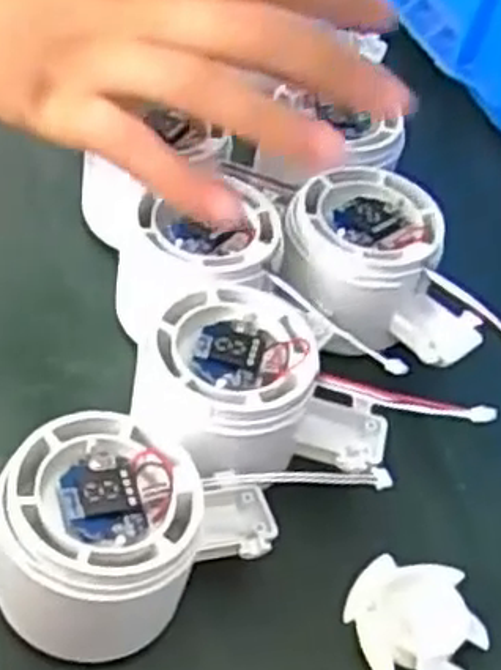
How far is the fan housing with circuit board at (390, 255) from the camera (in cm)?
38.2
